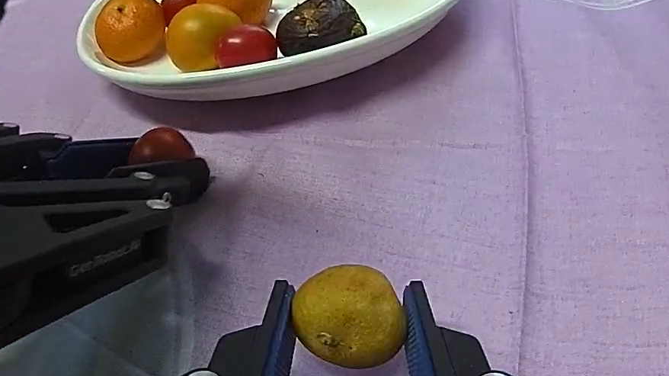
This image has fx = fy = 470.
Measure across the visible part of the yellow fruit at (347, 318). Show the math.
Actual size ≈ 2.6 cm
Edge pixels: (341, 265), (354, 369)
Apparent size = √((354 − 341)² + (369 − 265)²) = 105 px
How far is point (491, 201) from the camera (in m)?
0.175
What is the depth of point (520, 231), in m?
0.164
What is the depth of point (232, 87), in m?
0.200
